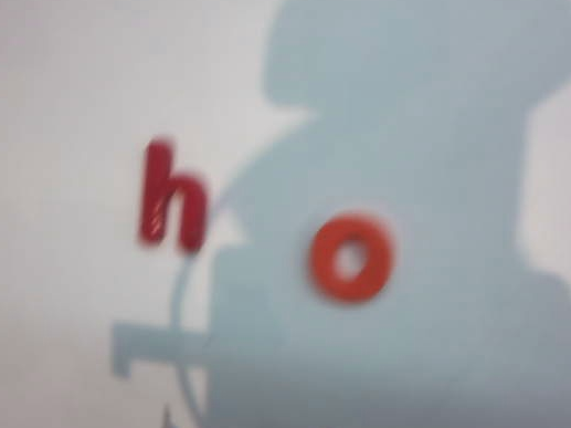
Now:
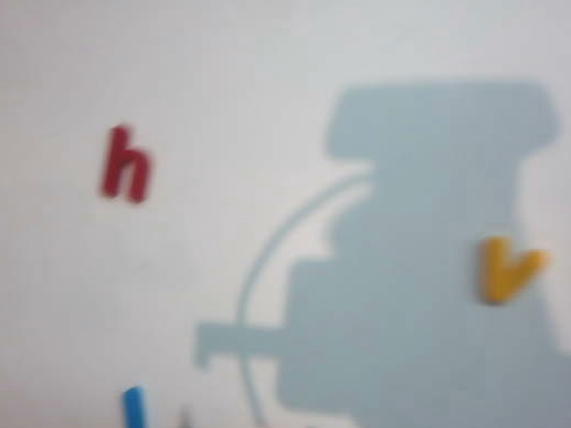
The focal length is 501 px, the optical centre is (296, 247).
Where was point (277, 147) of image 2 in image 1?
[397, 161]
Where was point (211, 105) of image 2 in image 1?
[290, 104]
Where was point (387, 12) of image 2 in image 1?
out of view
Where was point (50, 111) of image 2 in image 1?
[53, 126]
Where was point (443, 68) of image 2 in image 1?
out of view
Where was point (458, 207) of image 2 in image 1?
out of view
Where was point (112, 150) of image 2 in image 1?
[148, 178]
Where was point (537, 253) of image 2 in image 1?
out of view
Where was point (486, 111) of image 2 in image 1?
out of view
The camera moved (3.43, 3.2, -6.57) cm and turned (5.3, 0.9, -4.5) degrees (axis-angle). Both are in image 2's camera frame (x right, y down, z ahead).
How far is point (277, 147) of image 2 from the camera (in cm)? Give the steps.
In image 1: (397, 161)
Lens distortion: small
With the camera's turn undone = (397, 161) rotated by (-5.3, -0.9, 4.5) degrees = (392, 216)
Shift in x = 392 - 277 = 115 px
Pixels from centre = 392 - 296 = 96 px
Depth = (focal length * move right - pixels from centre * move ahead) / shift = (501 * 3.43 - 96 * (-6.57)) / 115 = (1718.43 - (-630.72)) / 115 = 2349.15 / 115 = 20.4 cm
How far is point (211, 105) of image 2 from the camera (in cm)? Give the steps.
In image 1: (290, 104)
Lens distortion: small
With the camera's turn undone = (290, 104) rotated by (-5.3, -0.9, 4.5) degrees = (292, 153)
Shift in x = 292 - 211 = 81 px
Pixels from centre = 292 - 296 = -4 px
Depth = (focal length * move right - pixels from centre * move ahead) / shift = (501 * 3.43 - (-4) * (-6.57)) / 81 = (1718.43 - 26.28) / 81 = 1692.15 / 81 = 20.9 cm
